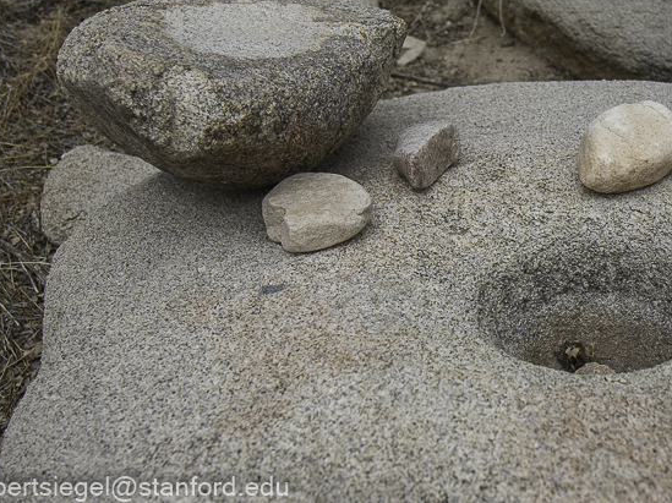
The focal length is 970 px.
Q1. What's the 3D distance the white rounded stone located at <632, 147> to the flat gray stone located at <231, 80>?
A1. 361 millimeters.

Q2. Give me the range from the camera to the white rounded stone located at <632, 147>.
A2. 884 millimeters.

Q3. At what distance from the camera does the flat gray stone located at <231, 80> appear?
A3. 824 millimeters.

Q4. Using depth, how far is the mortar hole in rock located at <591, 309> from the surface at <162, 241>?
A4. 407 millimeters.

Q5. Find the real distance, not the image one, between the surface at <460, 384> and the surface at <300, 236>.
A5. 213 millimeters.

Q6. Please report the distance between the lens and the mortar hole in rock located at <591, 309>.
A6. 884 millimeters.

